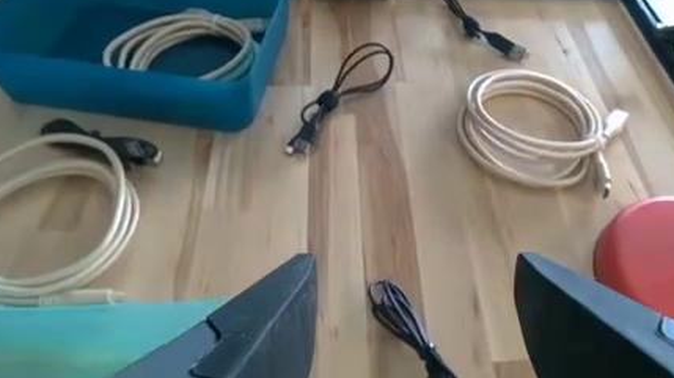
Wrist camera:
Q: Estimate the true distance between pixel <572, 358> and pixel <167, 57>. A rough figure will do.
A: roughly 529 mm
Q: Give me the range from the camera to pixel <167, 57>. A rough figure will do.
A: roughly 535 mm
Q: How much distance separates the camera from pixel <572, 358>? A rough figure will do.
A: roughly 79 mm
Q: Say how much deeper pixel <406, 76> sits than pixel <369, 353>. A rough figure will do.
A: roughly 180 mm
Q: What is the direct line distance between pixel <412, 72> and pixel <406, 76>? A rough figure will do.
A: roughly 9 mm
